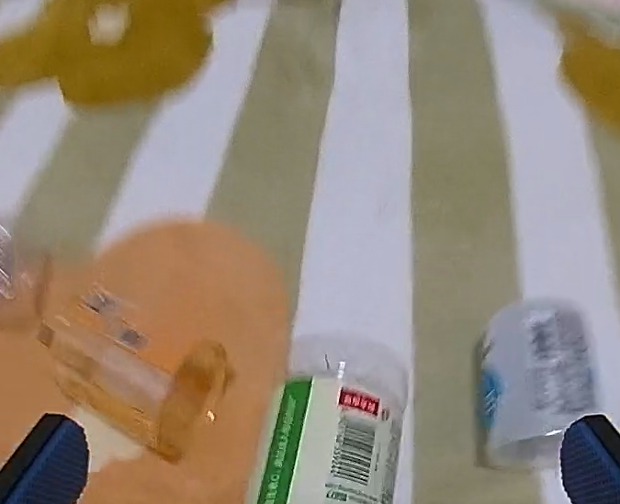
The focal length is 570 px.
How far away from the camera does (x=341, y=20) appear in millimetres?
518

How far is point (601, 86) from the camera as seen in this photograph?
0.457 m

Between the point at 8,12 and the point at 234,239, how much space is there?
0.435 metres

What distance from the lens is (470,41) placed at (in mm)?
489

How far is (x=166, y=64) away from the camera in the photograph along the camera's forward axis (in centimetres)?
47.9

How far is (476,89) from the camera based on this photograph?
449 millimetres

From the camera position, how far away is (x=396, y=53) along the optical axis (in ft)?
1.582

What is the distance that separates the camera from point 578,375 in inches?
9.67

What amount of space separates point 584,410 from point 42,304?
0.310 m

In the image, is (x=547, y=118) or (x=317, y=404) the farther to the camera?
(x=547, y=118)

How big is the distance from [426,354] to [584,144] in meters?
0.235

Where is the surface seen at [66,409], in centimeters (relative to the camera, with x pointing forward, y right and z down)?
(27.8, -13.2, 8.5)

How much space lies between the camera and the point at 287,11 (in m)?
0.529

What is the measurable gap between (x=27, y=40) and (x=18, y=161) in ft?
0.612

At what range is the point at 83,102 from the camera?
450mm

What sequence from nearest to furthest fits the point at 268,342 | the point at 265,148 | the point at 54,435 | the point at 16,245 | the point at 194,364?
the point at 54,435 → the point at 194,364 → the point at 268,342 → the point at 16,245 → the point at 265,148

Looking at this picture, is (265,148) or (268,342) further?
(265,148)

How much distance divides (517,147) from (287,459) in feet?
0.997

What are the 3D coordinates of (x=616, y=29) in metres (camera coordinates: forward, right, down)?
(0.555, 0.356, -0.261)

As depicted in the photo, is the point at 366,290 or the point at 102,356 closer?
the point at 102,356

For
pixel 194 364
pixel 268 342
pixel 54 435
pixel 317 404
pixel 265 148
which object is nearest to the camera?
pixel 54 435

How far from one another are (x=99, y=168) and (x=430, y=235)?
0.245 m

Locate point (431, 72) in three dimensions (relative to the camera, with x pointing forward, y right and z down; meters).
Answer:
(0.465, 0.104, -0.156)
